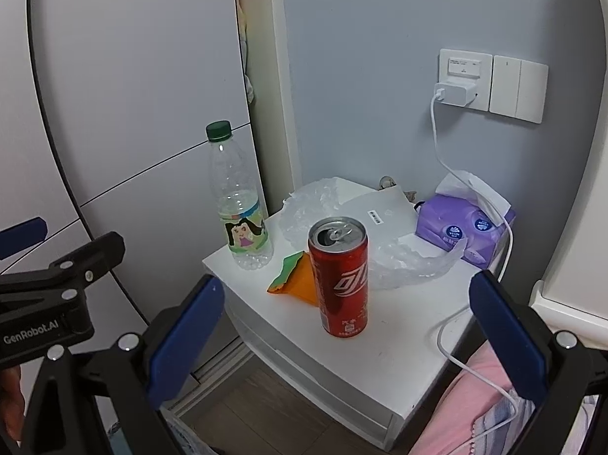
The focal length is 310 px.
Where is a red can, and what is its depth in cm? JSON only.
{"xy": [337, 241], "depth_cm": 27.2}
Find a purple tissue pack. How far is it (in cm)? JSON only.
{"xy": [447, 218], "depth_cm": 42.1}
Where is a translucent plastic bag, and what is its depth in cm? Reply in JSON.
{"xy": [395, 263], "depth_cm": 43.1}
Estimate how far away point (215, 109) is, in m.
0.54
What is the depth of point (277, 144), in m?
0.69
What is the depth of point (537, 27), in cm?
30.5
